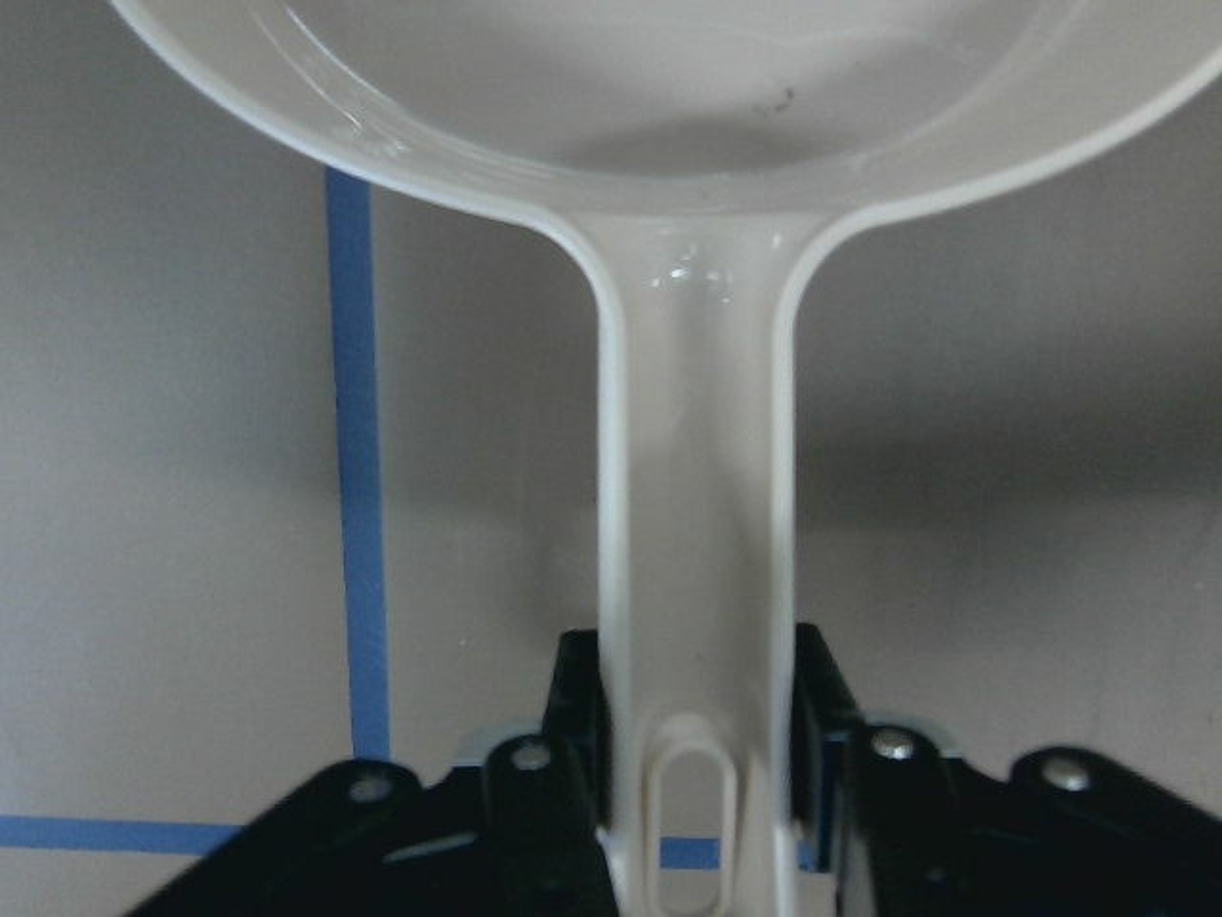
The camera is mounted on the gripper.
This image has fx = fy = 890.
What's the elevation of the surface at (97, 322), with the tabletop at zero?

0.0 cm.

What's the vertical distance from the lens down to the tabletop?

20.9 cm.

